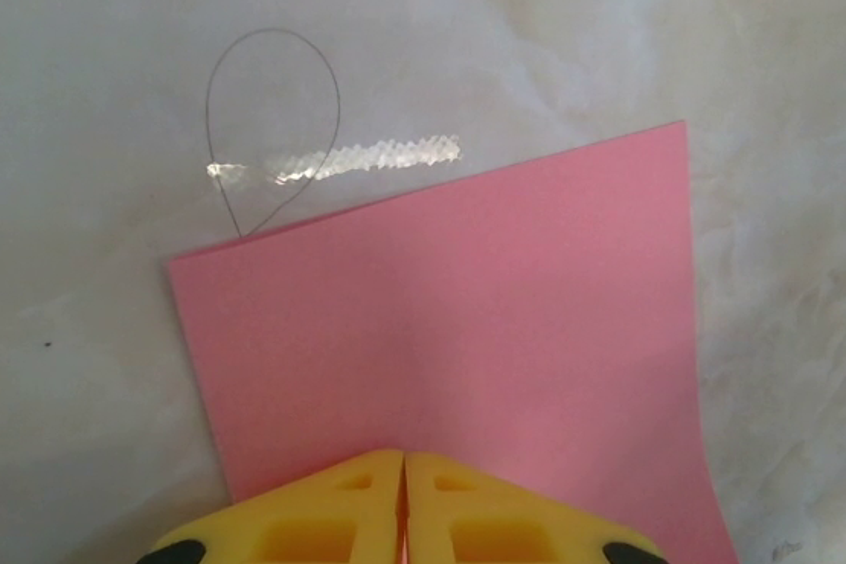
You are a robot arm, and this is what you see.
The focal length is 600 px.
1. Depth of the sheet @ [502, 302] from the viewer? No need to be exact. Tell me briefly.
Close to 10 cm.
2. how do i move the hand so it points straight at the sheet @ [502, 302], left/right and up/down
No need to be exact. Tell me briefly.
Slide 2 cm right and 2 cm up.
